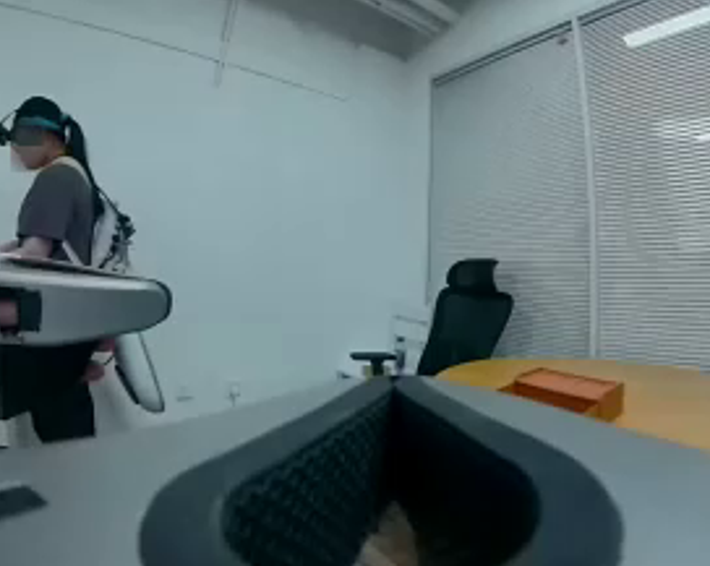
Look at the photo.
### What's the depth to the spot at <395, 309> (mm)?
about 2724 mm

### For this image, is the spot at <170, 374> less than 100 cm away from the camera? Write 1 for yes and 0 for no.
0

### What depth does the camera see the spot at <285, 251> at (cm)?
about 232.8 cm

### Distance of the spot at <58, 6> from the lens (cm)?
about 151.9 cm

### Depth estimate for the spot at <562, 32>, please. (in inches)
about 64.0 in

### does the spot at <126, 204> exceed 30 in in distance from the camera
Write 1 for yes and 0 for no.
1

